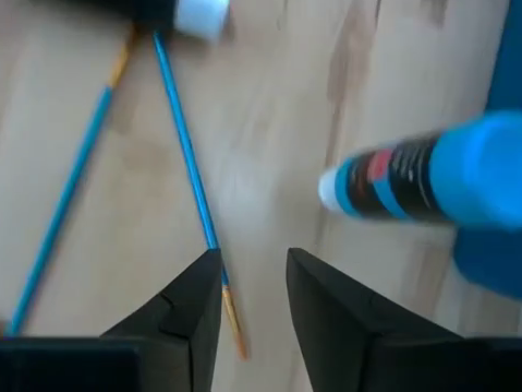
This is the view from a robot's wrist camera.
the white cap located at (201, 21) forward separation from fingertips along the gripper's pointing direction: 7.9 centimetres
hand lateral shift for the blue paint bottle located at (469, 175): 5.7 centimetres right
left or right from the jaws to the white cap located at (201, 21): left
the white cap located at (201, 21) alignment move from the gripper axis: 2.1 centimetres left / 7.7 centimetres up
